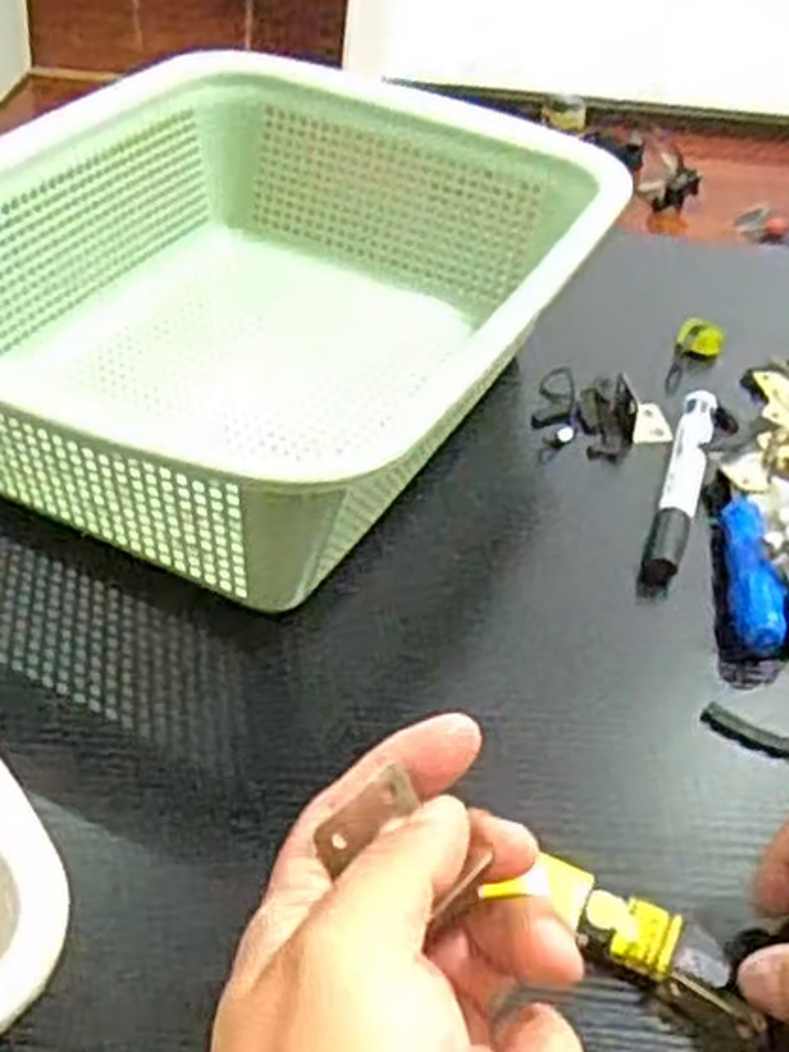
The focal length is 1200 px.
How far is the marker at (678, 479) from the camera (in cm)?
56.0
